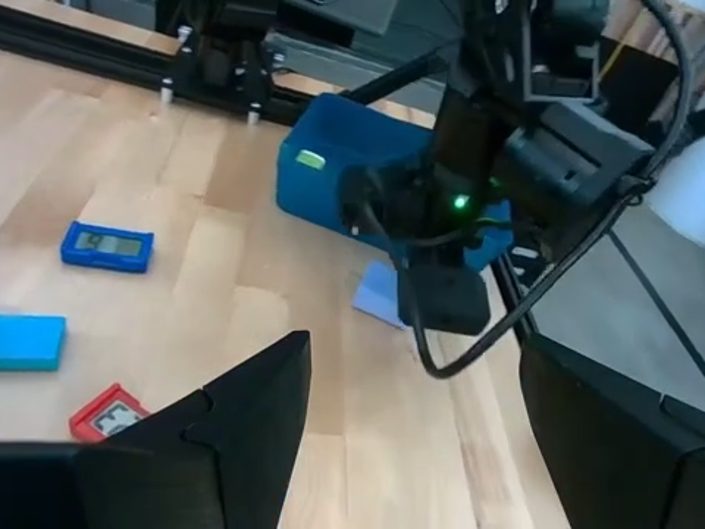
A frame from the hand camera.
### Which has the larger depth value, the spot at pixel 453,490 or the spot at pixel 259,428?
spot at pixel 453,490

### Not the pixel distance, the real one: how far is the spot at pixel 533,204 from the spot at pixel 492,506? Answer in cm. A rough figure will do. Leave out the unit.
22

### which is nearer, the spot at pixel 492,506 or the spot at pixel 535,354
spot at pixel 535,354

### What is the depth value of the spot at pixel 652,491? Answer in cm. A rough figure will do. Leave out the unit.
6

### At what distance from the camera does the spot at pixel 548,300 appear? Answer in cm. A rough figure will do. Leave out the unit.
200

